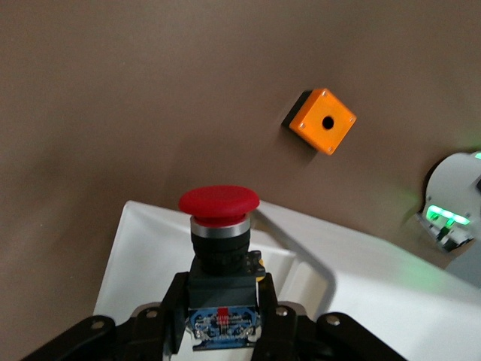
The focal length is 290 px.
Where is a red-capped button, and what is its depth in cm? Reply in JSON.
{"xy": [218, 206], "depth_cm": 12.5}
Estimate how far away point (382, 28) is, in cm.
49.9
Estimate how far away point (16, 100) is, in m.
0.38
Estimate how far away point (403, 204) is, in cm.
62.1
